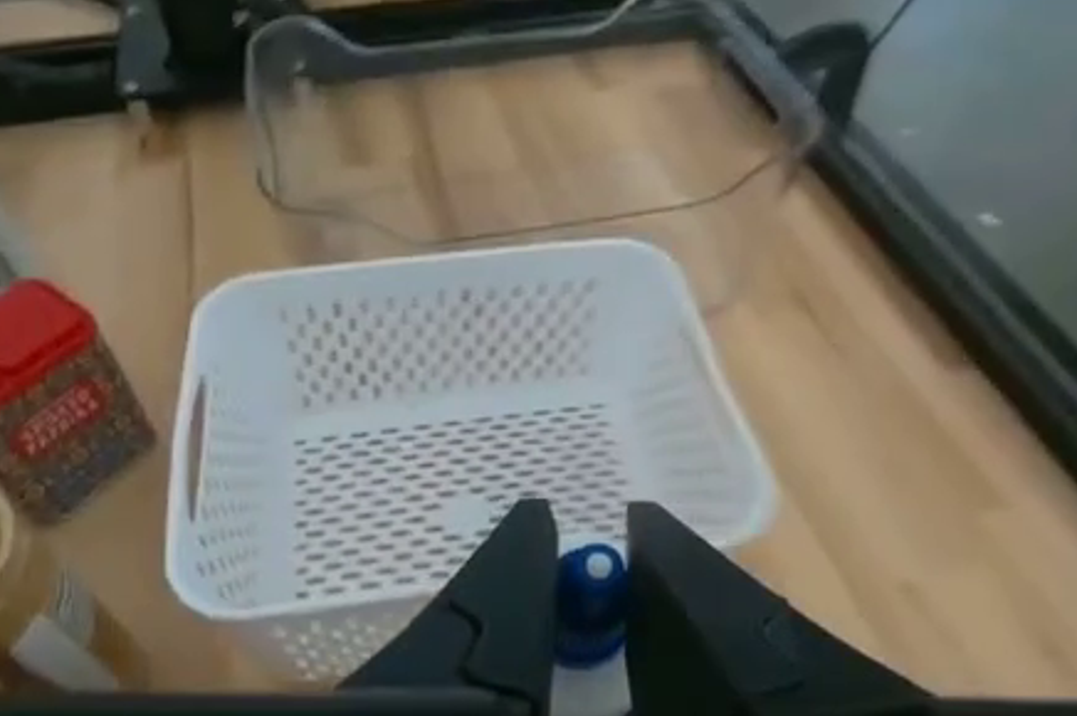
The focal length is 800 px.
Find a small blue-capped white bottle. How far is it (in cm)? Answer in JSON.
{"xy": [589, 625], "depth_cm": 10.2}
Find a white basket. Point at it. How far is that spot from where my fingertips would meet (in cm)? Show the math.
Where the fingertips would meet: pixel (599, 531), depth ~ 10.9 cm
White basket: pixel (455, 440), depth ~ 37.5 cm
Forward = object depth - fingertip depth = 37.5 - 10.9 = 26.6 cm
Right of the fingertips ~ -4.1 cm
Down from the fingertips ~ 0.3 cm
Straight-line distance = sqrt(forward**2 + right**2 + down**2) = sqrt(26.6**2 + (-4.1)**2 + 0.3**2) = 26.9 cm
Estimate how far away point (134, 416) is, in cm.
35.0
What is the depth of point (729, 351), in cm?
42.0
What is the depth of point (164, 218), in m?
0.475
